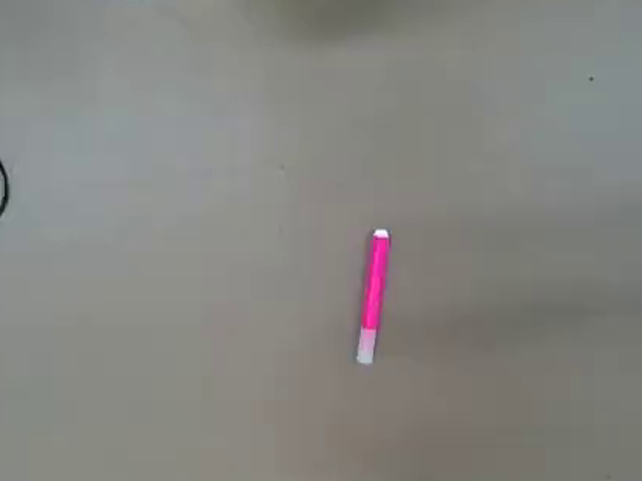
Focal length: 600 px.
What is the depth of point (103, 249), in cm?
57.6
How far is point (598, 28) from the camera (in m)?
0.541
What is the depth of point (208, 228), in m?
0.573
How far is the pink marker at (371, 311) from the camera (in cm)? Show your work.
Real size ≈ 13.3 cm
Edges: (364, 365), (382, 229)
Size in the image = sqrt((382 - 364)^2 + (365 - 229)^2) = 137 px
Distance from the camera = focal length * real size / size in the image = 600 * 13.3 / 137 = 58.2 cm
